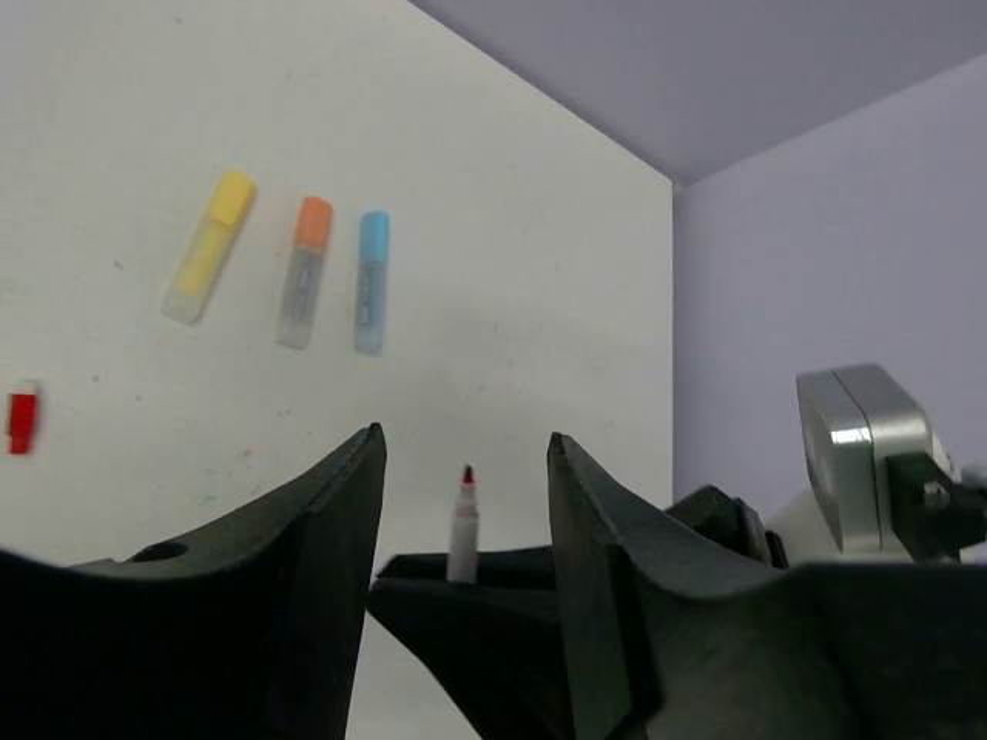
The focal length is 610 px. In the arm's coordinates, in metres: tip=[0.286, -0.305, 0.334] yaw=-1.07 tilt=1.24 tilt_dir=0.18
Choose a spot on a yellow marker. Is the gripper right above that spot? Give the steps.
Yellow marker: pixel (232, 201)
Spot straight below the gripper: (150, 484)
Offset right in the picture ≈ 0.023 m
Offset up in the picture ≈ 0.201 m
Picture right, in the arm's axes = (cos(yaw), sin(yaw)) = (cos(-1.07), sin(-1.07)) = (0.480, -0.877)
Picture up, in the arm's axes = (-sin(yaw), cos(yaw)) = (0.877, 0.480)
Move = offset right × picture right + offset up × picture up = 0.023 × (0.480, -0.877) + 0.201 × (0.877, 0.480) = (0.187, 0.076) m
Target = tip + move = (0.286, -0.305) + (0.187, 0.076) = (0.473, -0.229) m
Length of the move = √(0.187² + 0.076²) = 0.202 m
Lined up (within 0.02 m)? 0.202 ≥ 0.02, so no
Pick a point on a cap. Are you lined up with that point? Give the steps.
Cap: pixel (313, 224)
Spot straight below the gripper: (150, 484)
Offset right in the picture ≈ 0.083 m
Offset up in the picture ≈ 0.201 m
Picture right, in the arm's axes = (cos(yaw), sin(yaw)) = (cos(-1.07), sin(-1.07)) = (0.480, -0.877)
Picture up, in the arm's axes = (-sin(yaw), cos(yaw)) = (0.877, 0.480)
Move = offset right × picture right + offset up × picture up = 0.083 × (0.480, -0.877) + 0.201 × (0.877, 0.480) = (0.216, 0.024) m
Target = tip + move = (0.286, -0.305) + (0.216, 0.024) = (0.502, -0.281) m
Length of the move = √(0.216² + 0.024²) = 0.217 m
Lined up (within 0.02 m)? 0.217 ≥ 0.02, so no
